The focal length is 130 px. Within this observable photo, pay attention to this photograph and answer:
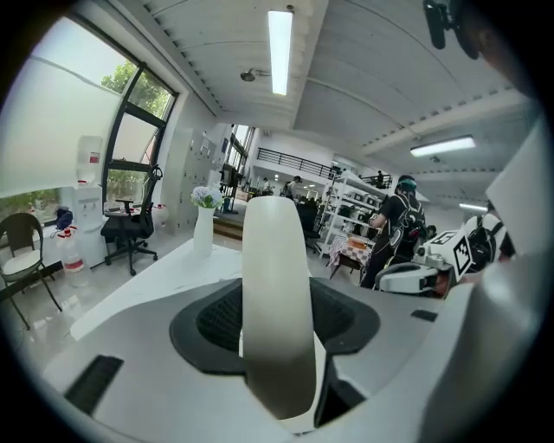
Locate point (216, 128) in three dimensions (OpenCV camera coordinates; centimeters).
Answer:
(-158.9, -241.6, 294.5)

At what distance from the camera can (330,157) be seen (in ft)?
14.338

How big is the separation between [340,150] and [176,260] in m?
3.749

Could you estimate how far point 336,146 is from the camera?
2.913m

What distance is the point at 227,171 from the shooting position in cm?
417.7

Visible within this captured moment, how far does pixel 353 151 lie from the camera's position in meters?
2.916

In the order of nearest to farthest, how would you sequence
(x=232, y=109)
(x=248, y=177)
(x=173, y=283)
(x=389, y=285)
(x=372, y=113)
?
(x=389, y=285)
(x=173, y=283)
(x=372, y=113)
(x=232, y=109)
(x=248, y=177)

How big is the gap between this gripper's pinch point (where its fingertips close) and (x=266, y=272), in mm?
30

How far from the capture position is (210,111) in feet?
7.796

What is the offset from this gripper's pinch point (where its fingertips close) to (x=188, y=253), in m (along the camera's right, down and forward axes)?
(-0.421, 0.119, 0.429)

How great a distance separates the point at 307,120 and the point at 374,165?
2203mm

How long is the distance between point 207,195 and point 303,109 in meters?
2.708

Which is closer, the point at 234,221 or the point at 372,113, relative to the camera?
the point at 372,113

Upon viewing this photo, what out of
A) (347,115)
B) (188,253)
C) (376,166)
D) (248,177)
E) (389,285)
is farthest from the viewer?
(248,177)

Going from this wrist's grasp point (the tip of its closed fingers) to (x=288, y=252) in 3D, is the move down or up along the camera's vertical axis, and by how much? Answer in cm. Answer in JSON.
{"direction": "up", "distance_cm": 2.7}

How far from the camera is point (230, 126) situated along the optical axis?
143.32 inches

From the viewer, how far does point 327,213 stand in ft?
9.692

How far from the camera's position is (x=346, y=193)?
2784mm

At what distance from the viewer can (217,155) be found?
349.1 centimetres

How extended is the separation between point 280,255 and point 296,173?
476.0 centimetres

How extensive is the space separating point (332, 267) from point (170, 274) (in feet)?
8.741

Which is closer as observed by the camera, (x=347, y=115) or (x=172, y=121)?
(x=172, y=121)

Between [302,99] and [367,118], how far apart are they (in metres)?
1.226

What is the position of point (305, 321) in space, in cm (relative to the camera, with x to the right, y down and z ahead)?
(2.2, 7.4, 7.7)

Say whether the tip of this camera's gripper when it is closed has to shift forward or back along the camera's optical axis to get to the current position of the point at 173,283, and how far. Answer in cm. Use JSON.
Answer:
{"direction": "forward", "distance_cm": 24.3}

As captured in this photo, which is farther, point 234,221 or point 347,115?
point 234,221

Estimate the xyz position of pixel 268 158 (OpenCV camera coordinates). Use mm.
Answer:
(-251, -2128, 4455)
